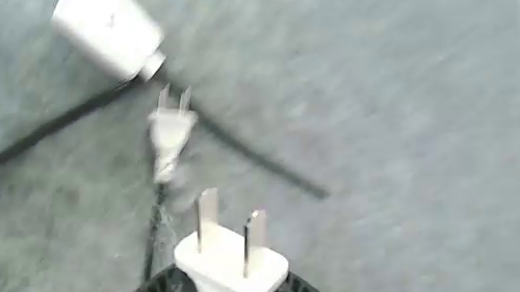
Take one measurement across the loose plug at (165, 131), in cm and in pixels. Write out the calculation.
Real size ~ 2.4 cm
Endpoints: (150, 125), (187, 142)
Apparent size = sqrt((187 - 150)**2 + (142 - 125)**2) = 41 px
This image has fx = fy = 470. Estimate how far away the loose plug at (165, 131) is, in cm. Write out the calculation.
Depth = focal length * real size / apparent size = 470 * 2.4 / 41 = 27.5 cm
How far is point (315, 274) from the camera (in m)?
0.32
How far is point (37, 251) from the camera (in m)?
0.25
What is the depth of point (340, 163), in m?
0.33
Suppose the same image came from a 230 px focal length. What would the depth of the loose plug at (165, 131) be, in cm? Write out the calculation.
Depth = focal length * real size / apparent size = 230 * 2.4 / 41 = 13.5 cm
